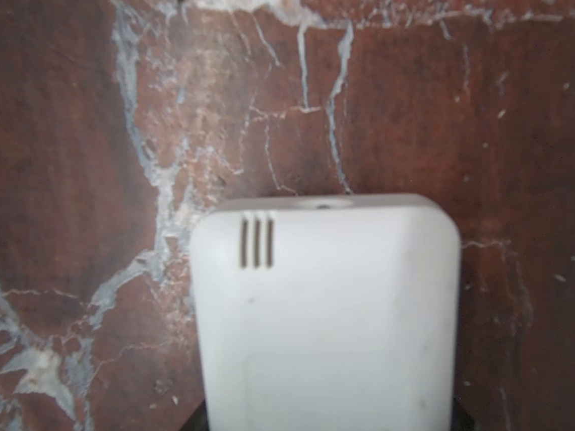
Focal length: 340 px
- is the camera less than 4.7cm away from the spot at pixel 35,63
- No
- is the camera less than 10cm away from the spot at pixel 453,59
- Yes
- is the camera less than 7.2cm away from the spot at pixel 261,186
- No
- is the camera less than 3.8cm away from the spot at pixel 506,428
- No
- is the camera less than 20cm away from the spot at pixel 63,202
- Yes
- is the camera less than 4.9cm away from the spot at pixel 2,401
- No
